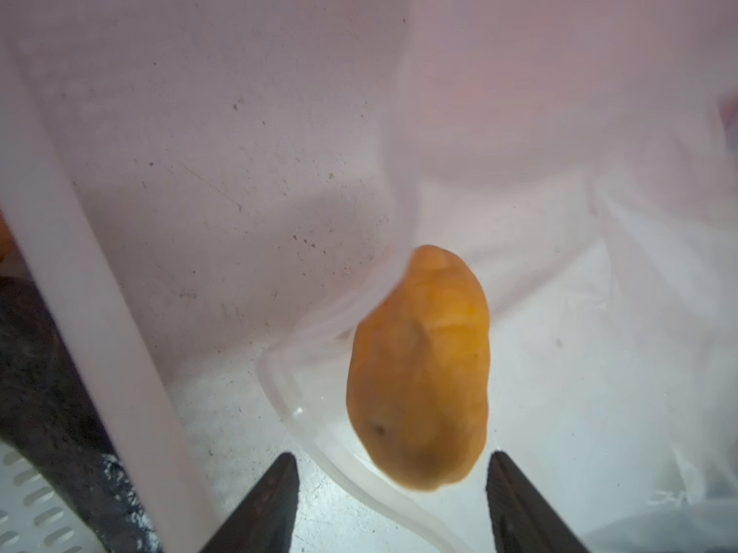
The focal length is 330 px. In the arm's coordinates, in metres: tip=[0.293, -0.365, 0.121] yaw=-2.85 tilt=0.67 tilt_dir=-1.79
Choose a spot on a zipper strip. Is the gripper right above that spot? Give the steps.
Zipper strip: at (307, 430)
Spot straight below the gripper: (366, 447)
Offset right in the picture ≈ -0.009 m
Offset up in the picture ≈ -0.017 m (measured in the arm's xy plane; from this camera angle, the point appears above the landing spot)
Picture right, in the arm's axes = (cos(yaw), sin(yaw)) = (cos(-2.85), sin(-2.85)) = (-0.958, -0.287)
Picture up, in the arm's axes = (-sin(yaw), cos(yaw)) = (0.287, -0.958)
Move = offset right × picture right + offset up × picture up = -0.009 × (-0.958, -0.287) + (-0.017) × (0.287, -0.958) = (0.004, 0.019) m
Goal = tip + move = (0.293, -0.365) + (0.004, 0.019) = (0.297, -0.346) m
Length of the move = √(0.004² + 0.019²) = 0.019 m
Lined up (within 0.02 m)? 0.019 < 0.02, so yes
